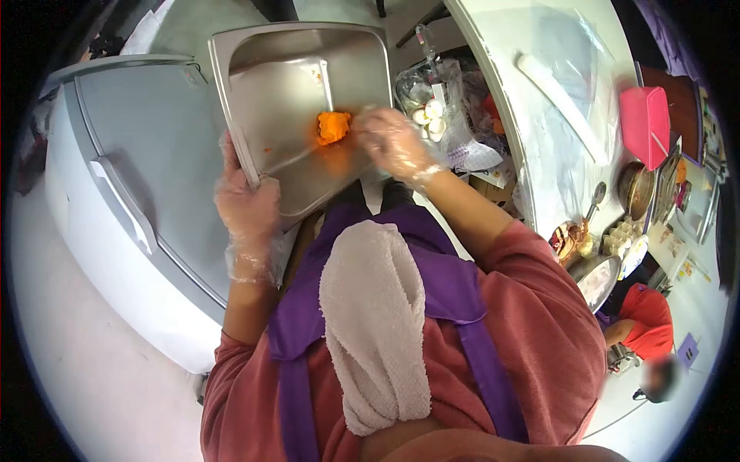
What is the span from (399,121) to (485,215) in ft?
0.600

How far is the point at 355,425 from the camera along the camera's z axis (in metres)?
0.114

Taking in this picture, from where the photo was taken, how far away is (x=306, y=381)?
153 millimetres

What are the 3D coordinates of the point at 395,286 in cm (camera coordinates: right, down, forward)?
(1.5, 3.5, 16.5)

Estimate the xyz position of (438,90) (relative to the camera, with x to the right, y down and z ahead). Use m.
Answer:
(0.160, -0.368, 0.494)

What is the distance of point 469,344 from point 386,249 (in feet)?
0.337

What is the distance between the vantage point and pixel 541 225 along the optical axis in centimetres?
45.0

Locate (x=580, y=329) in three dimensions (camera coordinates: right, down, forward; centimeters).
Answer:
(18.3, 8.2, 13.8)

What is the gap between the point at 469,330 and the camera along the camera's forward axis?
0.561 ft

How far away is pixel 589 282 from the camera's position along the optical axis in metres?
0.508

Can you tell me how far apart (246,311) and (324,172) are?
332 millimetres

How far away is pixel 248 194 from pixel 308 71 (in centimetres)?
32.8

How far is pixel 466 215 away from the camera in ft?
1.058

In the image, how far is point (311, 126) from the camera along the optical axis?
43.9cm

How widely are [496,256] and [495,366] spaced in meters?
0.191

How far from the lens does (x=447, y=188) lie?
1.052 feet

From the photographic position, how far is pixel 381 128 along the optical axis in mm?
301
